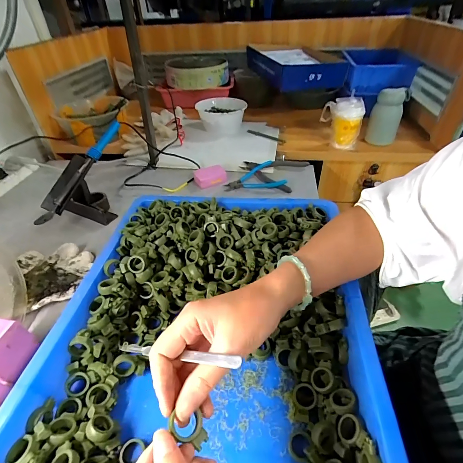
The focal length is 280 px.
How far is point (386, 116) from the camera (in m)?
0.743
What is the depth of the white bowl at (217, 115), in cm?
96.4
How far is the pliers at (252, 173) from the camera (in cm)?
71.6
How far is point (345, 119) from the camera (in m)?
0.756
